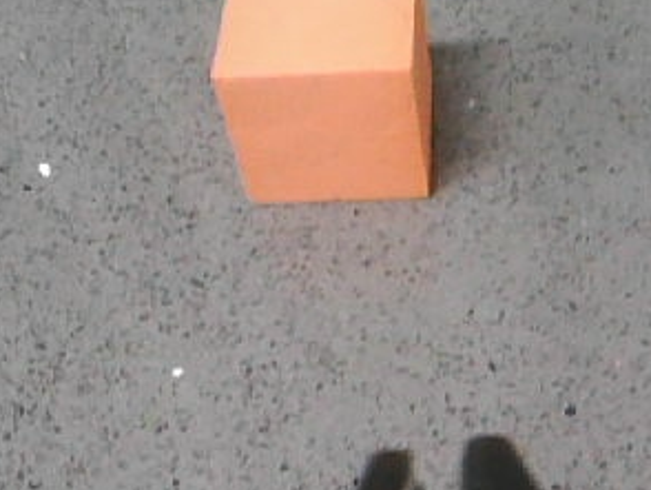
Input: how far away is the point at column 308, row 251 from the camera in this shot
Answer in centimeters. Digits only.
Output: 36.1
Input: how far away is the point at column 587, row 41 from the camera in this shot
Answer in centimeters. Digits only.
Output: 40.7
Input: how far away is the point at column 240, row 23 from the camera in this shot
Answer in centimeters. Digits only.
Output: 34.5
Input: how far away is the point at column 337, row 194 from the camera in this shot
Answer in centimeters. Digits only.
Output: 36.9
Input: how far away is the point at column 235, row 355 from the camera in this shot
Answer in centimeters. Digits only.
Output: 34.0
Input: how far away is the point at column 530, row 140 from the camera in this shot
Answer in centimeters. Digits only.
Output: 37.9
